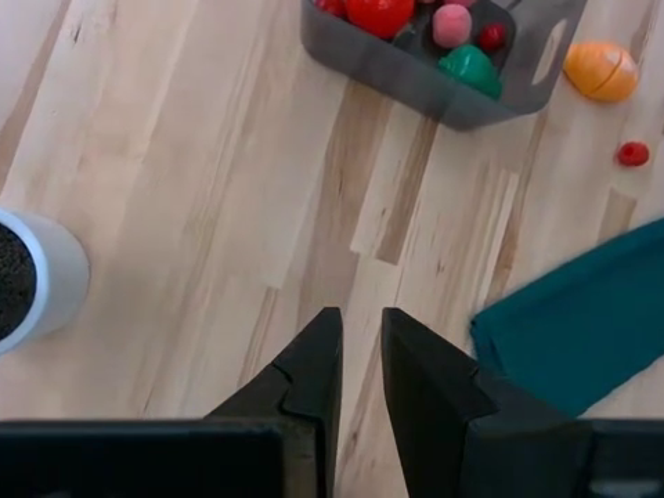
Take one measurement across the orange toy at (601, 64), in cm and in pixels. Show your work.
Physical size ~ 4.8 cm
Edges: (601, 43), (601, 100)
Size in pixels = 100 - 43 = 57 px
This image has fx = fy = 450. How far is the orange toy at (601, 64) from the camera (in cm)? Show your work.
Depth = focal length * physical size / size in pixels = 450 * 4.8 / 57 = 37.9 cm
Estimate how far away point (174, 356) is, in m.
0.351
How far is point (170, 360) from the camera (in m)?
0.350
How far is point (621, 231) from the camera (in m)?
0.424
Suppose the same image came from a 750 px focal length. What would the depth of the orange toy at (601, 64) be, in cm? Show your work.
Depth = focal length * physical size / size in pixels = 750 * 4.8 / 57 = 63.2 cm
